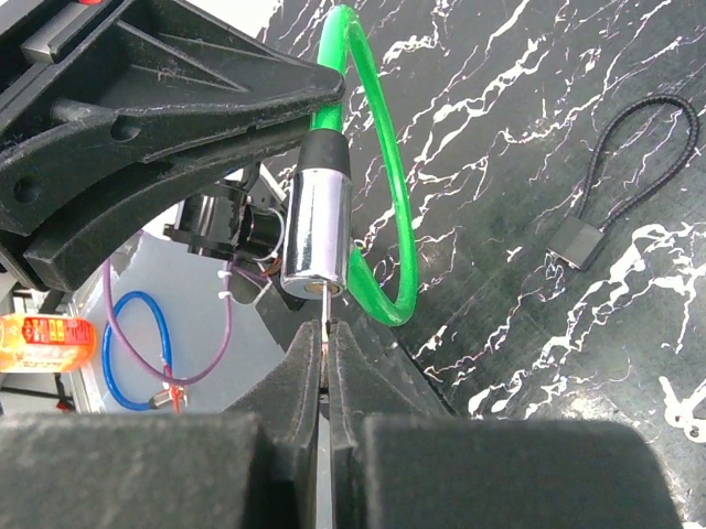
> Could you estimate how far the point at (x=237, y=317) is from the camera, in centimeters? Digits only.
61.0
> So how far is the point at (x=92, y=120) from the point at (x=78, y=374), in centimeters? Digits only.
87.6
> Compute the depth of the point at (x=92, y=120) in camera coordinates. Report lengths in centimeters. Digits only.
13.2
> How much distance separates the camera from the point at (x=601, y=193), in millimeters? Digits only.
377
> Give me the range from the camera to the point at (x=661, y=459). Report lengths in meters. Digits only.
0.326
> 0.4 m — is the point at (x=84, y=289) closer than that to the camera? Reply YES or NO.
NO
